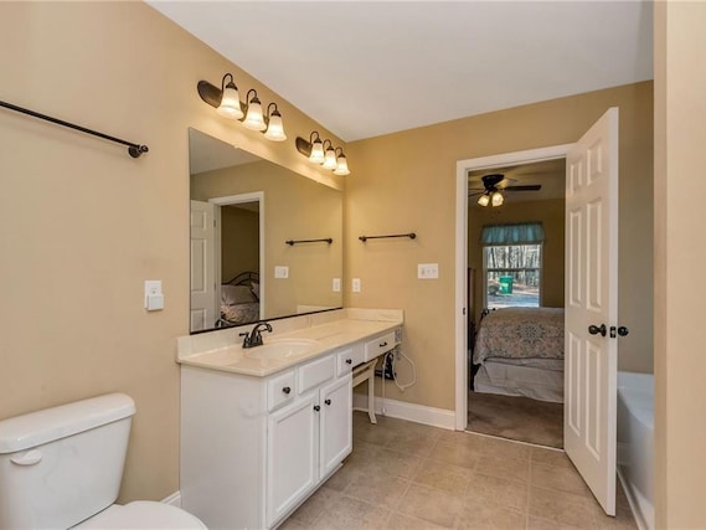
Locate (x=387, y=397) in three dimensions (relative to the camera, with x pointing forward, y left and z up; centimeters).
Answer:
(302, -28, -111)

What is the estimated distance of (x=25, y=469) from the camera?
1027 millimetres

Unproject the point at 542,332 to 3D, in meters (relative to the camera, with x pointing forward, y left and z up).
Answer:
(3.46, -1.77, -0.63)

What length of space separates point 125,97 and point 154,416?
1.38 metres

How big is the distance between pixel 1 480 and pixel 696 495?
2004mm

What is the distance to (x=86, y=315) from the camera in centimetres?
134

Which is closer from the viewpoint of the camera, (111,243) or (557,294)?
(111,243)

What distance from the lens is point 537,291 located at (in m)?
6.18

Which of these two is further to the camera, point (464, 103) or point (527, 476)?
point (464, 103)

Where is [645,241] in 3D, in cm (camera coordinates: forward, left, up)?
(230, -180, 15)

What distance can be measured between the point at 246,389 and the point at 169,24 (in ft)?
5.57

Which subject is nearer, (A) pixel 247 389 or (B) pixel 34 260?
(B) pixel 34 260

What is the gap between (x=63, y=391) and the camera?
126 centimetres

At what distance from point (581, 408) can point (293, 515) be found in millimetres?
1701

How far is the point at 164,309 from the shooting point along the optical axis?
5.30ft

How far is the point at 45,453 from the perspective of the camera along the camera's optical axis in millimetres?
1064

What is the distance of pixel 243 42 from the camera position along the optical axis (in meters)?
1.85

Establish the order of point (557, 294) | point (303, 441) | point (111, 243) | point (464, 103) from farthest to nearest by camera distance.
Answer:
point (557, 294) → point (464, 103) → point (303, 441) → point (111, 243)

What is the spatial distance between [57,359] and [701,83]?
7.32 feet

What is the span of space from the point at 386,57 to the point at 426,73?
0.30 meters

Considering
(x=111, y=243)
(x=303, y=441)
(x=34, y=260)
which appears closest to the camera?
(x=34, y=260)

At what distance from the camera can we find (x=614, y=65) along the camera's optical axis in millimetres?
2093

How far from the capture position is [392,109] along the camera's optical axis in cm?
261
